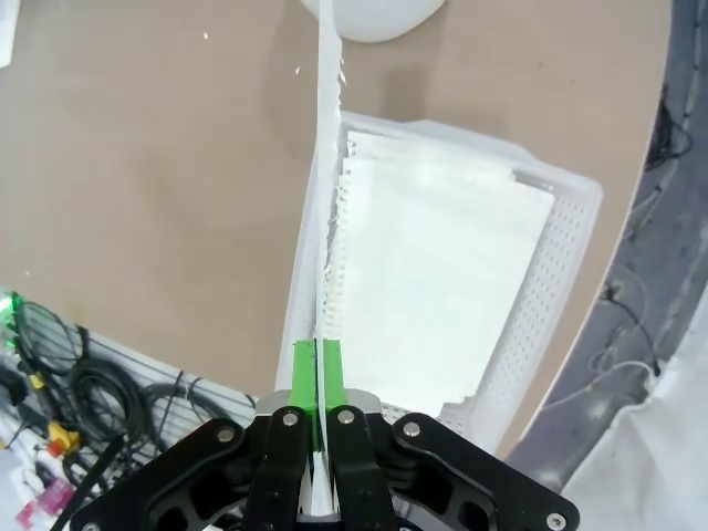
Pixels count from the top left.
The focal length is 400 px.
Query: Give me the depth of the point at column 551, row 228.
Result: 323 mm
Query: Distance from camera to the point at column 166, row 340: does it exceed 190 mm?
Result: yes
Query: Relative to the camera, is the point at column 235, row 226 nearer than the point at column 518, row 499?
Result: no
